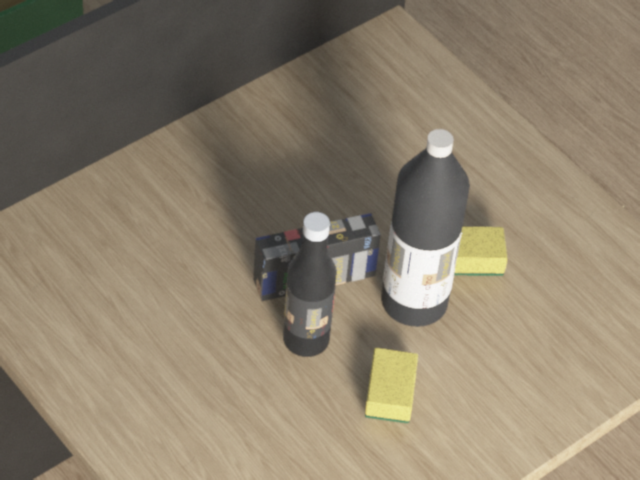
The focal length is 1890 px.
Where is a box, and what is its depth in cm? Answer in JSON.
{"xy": [344, 247], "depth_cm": 241.0}
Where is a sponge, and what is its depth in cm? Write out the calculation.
Location: (481, 252)
Opposite edges: (480, 227), (480, 275)
Size in the image = 275 − 227 = 48 px
True size ≈ 6.4 cm
Distance from the camera = focal length × true size / size in the image = 1890 × 6.4 / 48 = 252.0 cm
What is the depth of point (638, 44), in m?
3.747
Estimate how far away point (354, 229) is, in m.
2.415
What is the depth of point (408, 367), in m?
2.349
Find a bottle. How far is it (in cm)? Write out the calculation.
Location: (425, 234)
Opposite edges: (391, 221), (460, 234)
Size in the image = √((460 − 391)² + (234 − 221)²) = 70 px
True size ≈ 8.5 cm
Distance from the camera = focal length × true size / size in the image = 1890 × 8.5 / 70 = 229.5 cm
